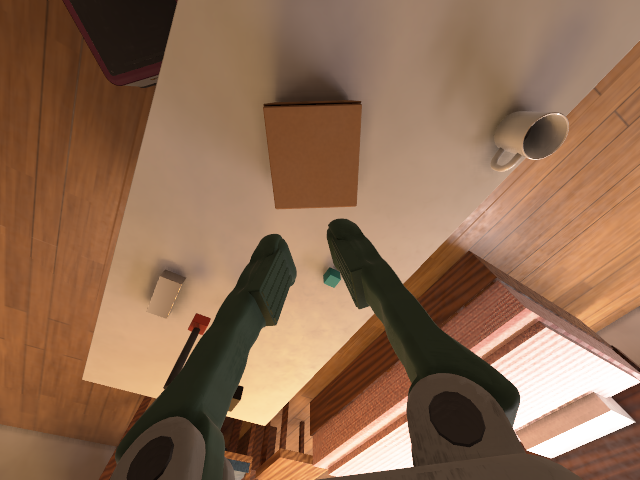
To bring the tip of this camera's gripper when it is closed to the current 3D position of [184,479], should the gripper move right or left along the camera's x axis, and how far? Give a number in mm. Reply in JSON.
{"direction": "left", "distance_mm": 22}

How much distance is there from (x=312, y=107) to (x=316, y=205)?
13.7cm

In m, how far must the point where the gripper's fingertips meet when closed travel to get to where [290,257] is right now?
0.01

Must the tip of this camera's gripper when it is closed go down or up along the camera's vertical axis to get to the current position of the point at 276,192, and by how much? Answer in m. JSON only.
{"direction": "up", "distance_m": 0.078}

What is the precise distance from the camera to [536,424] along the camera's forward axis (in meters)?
1.60

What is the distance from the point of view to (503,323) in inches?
47.45

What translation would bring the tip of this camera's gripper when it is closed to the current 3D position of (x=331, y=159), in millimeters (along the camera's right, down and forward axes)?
(21, -122, 225)

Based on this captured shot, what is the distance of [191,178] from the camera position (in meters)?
0.48

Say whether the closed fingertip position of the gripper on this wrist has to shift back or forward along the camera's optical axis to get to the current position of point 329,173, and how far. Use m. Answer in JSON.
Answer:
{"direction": "forward", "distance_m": 0.235}

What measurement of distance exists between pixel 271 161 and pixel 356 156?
12.2cm

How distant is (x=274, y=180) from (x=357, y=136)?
0.13m

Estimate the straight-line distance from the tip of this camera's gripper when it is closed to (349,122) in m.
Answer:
0.26

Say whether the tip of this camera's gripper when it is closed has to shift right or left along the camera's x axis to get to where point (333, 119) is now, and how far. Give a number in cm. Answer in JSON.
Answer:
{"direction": "right", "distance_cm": 2.3}

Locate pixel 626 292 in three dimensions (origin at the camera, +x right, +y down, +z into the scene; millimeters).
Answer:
(2252, 386, 1837)

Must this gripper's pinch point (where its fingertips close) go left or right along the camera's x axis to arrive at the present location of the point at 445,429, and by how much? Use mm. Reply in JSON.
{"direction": "right", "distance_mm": 28}

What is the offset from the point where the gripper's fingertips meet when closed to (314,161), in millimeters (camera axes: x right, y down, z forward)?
(-3, -119, 225)

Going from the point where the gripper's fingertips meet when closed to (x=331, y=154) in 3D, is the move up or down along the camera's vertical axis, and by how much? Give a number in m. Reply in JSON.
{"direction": "up", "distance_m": 0.128}

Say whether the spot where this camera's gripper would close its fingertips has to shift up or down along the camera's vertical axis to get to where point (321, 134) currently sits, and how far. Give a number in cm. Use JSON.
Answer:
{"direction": "up", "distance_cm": 15.1}

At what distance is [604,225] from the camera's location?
1548 millimetres

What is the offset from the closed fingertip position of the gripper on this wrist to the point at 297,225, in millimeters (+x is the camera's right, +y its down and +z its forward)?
(-44, -37, 405)
